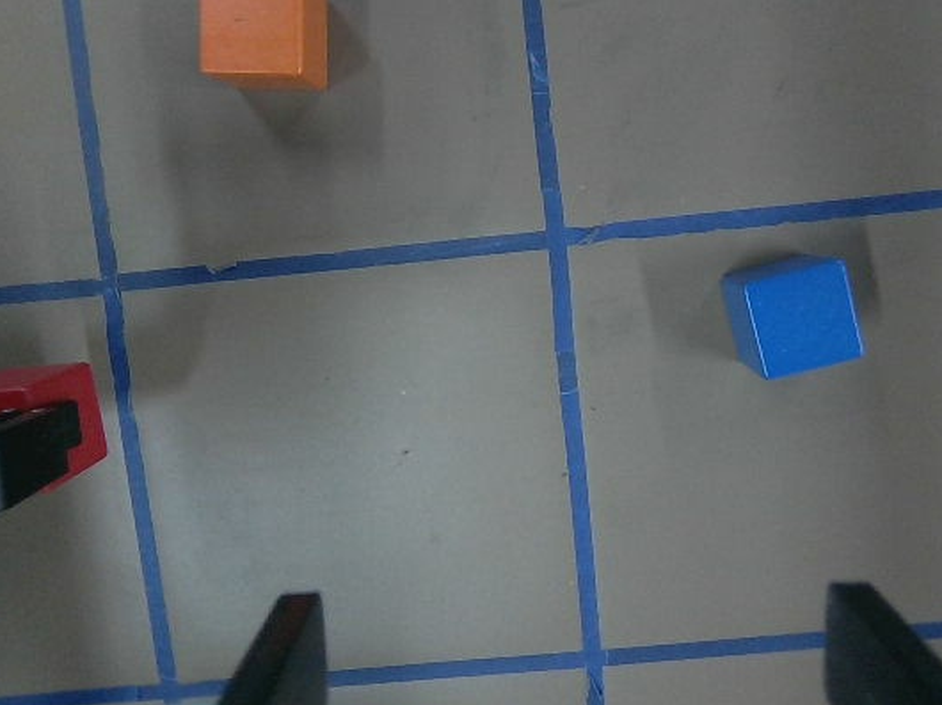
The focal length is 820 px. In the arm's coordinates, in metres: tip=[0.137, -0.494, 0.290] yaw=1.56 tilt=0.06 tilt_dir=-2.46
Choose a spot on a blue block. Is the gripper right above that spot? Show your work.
Blue block: pixel (791, 309)
Where the gripper would land: (554, 391)
Gap right in the picture ≈ 0.115 m
Gap up in the picture ≈ 0.045 m
Picture right, in the arm's axes = (cos(yaw), sin(yaw)) = (cos(1.56), sin(1.56)) = (0.011, 1.000)
Picture up, in the arm's axes = (-sin(yaw), cos(yaw)) = (-1.000, 0.011)
Move = gap right · picture right + gap up · picture up = 0.115 · (0.011, 1.000) + 0.045 · (-1.000, 0.011) = (-0.044, 0.115) m
Target = tip + move = (0.137, -0.494) + (-0.044, 0.115) = (0.093, -0.379) m
Length of the move = √((-0.044)² + 0.115²) = 0.123 m
Lined up (within 0.02 m)? 0.123 ≥ 0.02, so no
